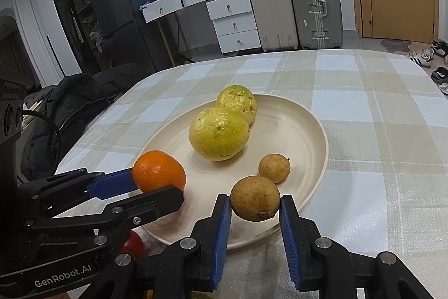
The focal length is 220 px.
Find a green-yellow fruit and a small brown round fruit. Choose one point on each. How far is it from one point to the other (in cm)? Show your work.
Green-yellow fruit: at (219, 133), depth: about 18.8 cm
Small brown round fruit: at (254, 197), depth: about 11.4 cm
Difference in the image plane: about 5.0 cm
Depth difference = 18.8 - 11.4 = 7.4 cm
Straight-line distance = sqrt(difference in the image plane^2 + depth difference^2) = sqrt(5.0^2 + 7.4^2) = 8.9 cm
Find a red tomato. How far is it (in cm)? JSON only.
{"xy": [134, 247], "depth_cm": 14.9}
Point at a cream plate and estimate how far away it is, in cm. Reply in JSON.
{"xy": [284, 128], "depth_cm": 23.4}
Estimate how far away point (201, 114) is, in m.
0.200
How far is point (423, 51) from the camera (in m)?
1.214
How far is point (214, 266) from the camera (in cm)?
6.9
